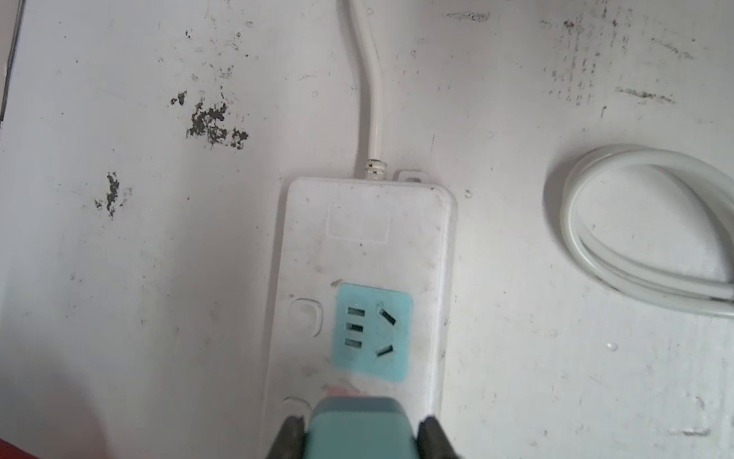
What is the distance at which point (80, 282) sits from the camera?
26.7cm

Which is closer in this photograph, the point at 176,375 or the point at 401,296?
the point at 401,296

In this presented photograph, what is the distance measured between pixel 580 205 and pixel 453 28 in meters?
0.101

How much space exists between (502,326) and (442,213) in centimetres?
5.9

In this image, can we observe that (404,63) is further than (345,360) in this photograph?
Yes

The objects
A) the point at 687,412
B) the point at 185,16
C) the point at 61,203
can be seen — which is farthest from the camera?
the point at 61,203

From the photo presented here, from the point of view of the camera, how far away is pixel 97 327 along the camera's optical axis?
10.18 inches

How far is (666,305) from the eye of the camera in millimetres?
155

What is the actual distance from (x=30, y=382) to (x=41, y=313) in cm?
4.7

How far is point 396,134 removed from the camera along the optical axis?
7.81 inches

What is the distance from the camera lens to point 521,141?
0.585 feet

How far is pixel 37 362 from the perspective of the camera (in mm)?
276

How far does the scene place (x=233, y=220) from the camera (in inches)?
8.98

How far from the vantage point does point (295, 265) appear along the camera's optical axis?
179 mm

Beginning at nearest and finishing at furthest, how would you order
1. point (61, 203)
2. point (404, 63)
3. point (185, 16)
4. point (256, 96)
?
1. point (404, 63)
2. point (256, 96)
3. point (185, 16)
4. point (61, 203)

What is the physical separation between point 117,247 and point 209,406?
0.390 feet

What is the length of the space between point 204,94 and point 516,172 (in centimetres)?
19.3

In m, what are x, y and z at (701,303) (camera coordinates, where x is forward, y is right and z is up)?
(0.151, 0.129, -0.026)

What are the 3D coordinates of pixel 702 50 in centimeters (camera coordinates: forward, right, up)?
(15.8, 13.8, 6.9)

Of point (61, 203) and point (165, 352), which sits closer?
point (165, 352)

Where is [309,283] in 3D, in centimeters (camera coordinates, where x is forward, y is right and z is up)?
(17.6, -2.6, -2.3)

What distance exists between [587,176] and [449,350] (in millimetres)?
93

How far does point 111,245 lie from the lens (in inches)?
10.21
